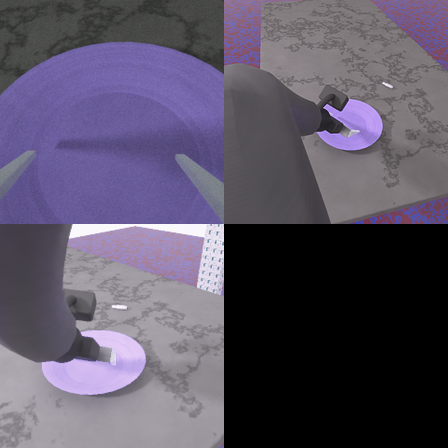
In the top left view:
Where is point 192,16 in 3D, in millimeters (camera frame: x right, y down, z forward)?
(86, -102, 264)

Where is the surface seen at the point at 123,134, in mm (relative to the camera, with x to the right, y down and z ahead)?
(9, 17, 179)

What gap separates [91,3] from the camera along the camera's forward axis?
28.8cm

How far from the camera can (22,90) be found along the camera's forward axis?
0.620ft

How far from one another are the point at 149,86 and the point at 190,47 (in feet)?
0.230

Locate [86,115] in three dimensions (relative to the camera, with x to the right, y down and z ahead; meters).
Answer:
(-0.021, 0.003, 0.191)

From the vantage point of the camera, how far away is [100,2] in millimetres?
288

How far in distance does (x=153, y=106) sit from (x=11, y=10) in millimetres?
218

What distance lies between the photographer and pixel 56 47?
24.5 cm

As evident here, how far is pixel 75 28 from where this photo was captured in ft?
0.861

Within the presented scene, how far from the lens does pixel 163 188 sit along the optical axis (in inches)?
6.12

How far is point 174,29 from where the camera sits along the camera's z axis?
25.4cm

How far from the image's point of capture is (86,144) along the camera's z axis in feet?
0.576

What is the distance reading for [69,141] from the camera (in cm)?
17.7
